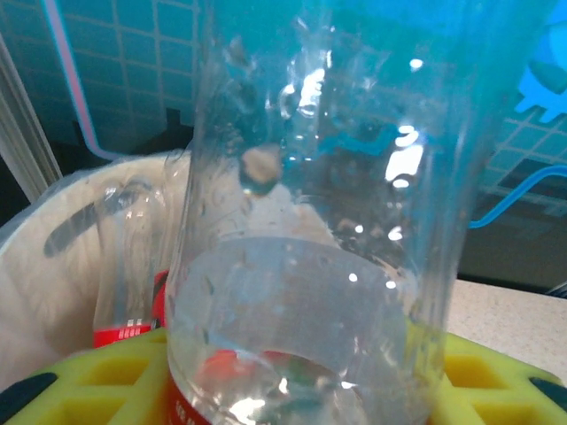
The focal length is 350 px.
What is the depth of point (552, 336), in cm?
63.2
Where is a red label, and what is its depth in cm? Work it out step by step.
Position in the image: (104, 336)
Edge pixels: (93, 340), (145, 324)
Apparent size = sqrt((145 - 93)^2 + (340 - 324)^2) = 54 px
Physical size ≈ 3.9 cm
Distance from the camera = focal length * physical size / apparent size = 350 * 3.9 / 54 = 25.3 cm
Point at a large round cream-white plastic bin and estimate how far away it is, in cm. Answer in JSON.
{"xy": [48, 289], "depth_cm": 29.1}
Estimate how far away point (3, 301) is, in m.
0.241
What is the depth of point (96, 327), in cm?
24.7
